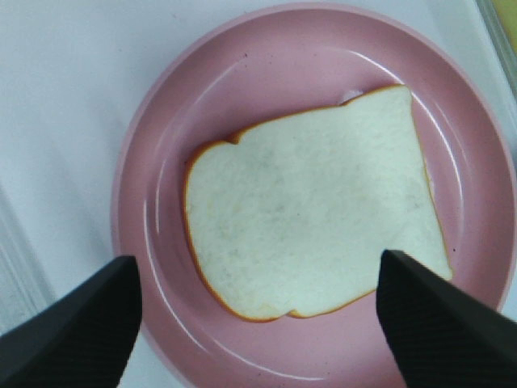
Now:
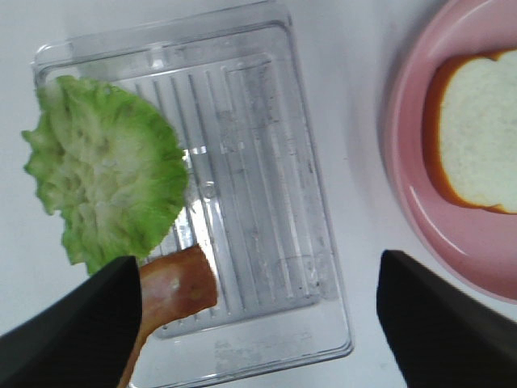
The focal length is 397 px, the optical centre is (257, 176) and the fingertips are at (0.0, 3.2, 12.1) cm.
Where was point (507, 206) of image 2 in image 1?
[302, 310]
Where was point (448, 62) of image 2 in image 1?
[193, 154]
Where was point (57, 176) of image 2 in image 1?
out of view
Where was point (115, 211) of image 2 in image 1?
out of view
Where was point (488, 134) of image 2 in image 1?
[252, 230]
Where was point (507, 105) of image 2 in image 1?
[265, 191]
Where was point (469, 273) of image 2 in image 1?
out of view
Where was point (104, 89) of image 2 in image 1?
out of view
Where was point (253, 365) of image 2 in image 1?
out of view
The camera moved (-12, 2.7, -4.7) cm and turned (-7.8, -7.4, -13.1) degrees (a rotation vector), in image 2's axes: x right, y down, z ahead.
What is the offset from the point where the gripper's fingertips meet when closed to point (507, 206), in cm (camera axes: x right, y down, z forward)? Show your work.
Same point in image 1: (302, 310)
Lens distortion: small
Corrected for the turn = (302, 310) rotated by (7.8, 7.4, 13.1) degrees = (327, 267)
Parallax in x = 327 - 507 = -180 px
Pixels from centre = 327 - 257 = 70 px
Depth = (focal length * move right - pixels from centre * move ahead) / parallax = (397 * (-12) - 70 * (-4.7)) / (-180) = (-4764 - (-329)) / (-180) = -4435 / (-180) = 24.6 cm
Right of the camera: about 15.3 cm
Down from the camera: about 1.8 cm
From the fingertips = (right, down, depth) - fingertips = (15.3, 1.8, 24.6) - (0.0, 3.2, 12.1) = (15.3, -1.4, 12.5) cm
Between the fingers? no
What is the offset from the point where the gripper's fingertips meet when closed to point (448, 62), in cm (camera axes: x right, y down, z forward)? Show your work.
Same point in image 1: (193, 154)
Lens distortion: small
Corrected for the turn = (193, 154) rotated by (7.8, 7.4, 13.1) degrees = (257, 92)
Parallax in x = 257 - 448 = -191 px
Pixels from centre = 257 - 257 = 0 px
Depth = (focal length * move right - pixels from centre * move ahead) / parallax = (397 * (-12) - 0 * (-4.7)) / (-191) = (-4764 - 0) / (-191) = -4764 / (-191) = 24.9 cm
Right of the camera: about 11.9 cm
Down from the camera: about -7.0 cm
From the fingertips = (right, down, depth) - fingertips = (11.9, -7.0, 24.9) - (0.0, 3.2, 12.1) = (11.9, -10.2, 12.8) cm
Between the fingers? no
